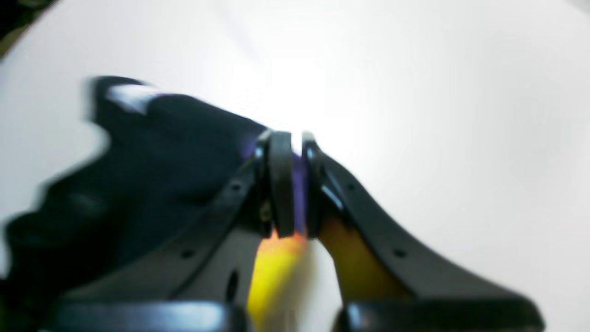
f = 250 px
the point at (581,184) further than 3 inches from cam Yes
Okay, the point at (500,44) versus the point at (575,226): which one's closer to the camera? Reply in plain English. The point at (575,226) is in front.
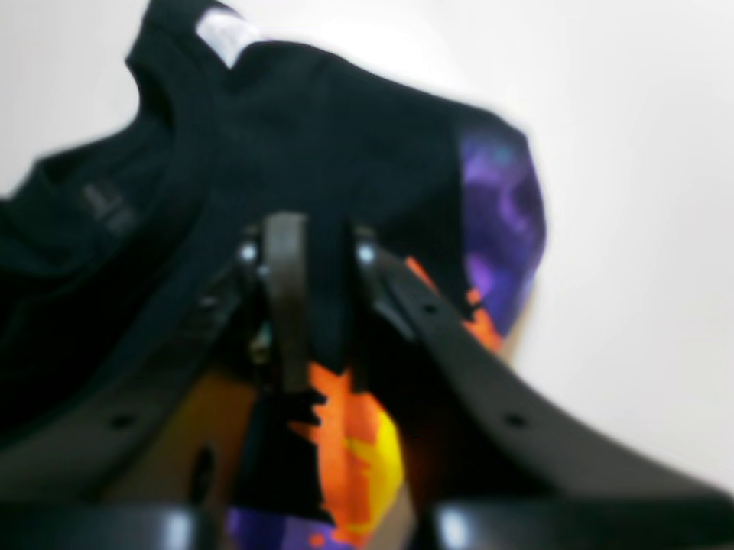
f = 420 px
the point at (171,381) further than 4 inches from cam No
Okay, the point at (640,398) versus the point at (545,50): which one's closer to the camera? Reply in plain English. The point at (640,398) is in front.
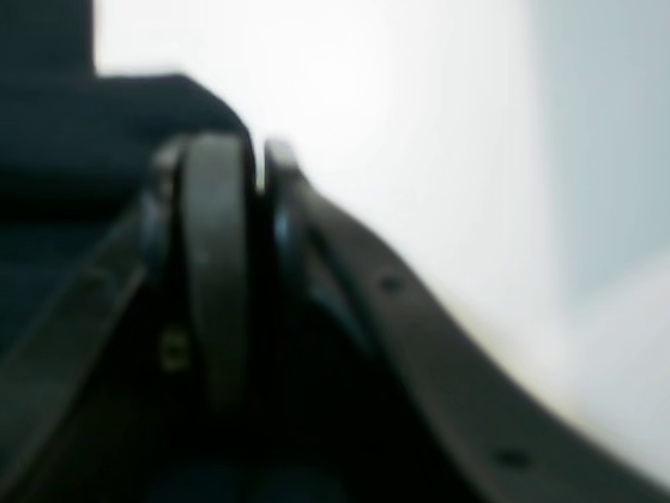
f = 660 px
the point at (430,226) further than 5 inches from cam Yes
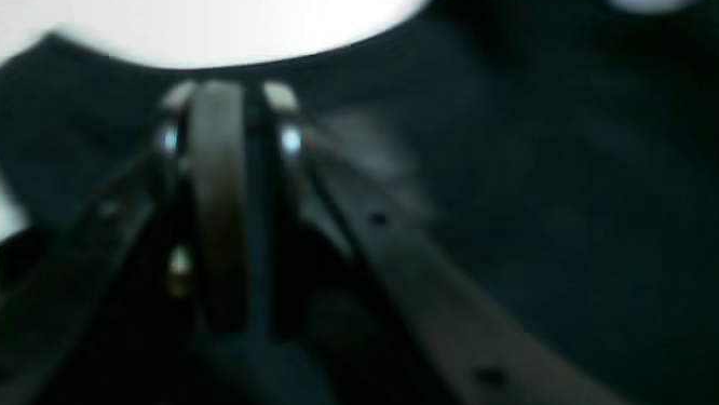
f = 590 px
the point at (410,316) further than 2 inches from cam Yes
